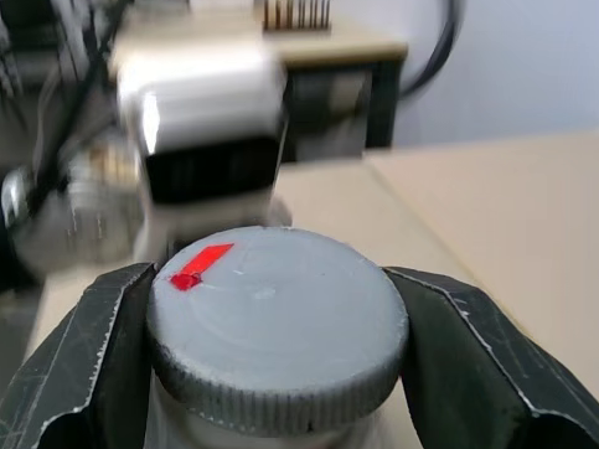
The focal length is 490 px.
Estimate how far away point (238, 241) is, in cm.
11.1
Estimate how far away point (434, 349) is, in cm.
7.9
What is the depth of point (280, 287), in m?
0.093
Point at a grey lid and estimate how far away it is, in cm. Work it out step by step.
Location: (283, 341)
Opposite edges: (149, 331), (407, 331)
Apparent size = 407 − 149 = 258 px
True size ≈ 4.4 cm
Depth = focal length × true size / apparent size = 490 × 4.4 / 258 = 8.4 cm
